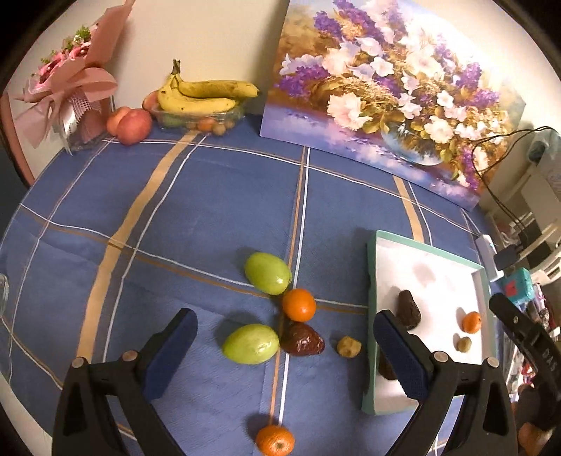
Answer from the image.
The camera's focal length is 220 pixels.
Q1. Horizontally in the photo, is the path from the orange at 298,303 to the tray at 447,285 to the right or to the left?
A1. right

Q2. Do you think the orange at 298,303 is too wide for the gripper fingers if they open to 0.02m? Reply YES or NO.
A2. YES

